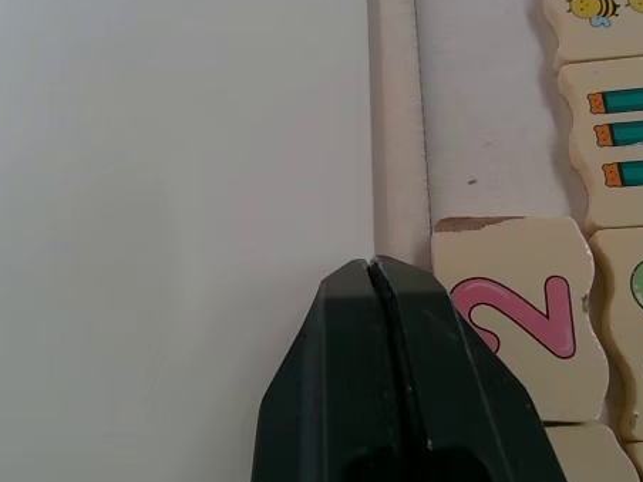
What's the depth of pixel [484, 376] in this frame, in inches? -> Around 2.8 inches
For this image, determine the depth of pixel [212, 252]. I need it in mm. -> Around 113 millimeters
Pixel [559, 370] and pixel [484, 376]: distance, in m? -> Around 0.028 meters
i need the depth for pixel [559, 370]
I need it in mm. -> Around 92 millimeters
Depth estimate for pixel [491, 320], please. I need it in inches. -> Around 3.8 inches
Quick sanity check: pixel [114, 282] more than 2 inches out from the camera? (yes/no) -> Yes
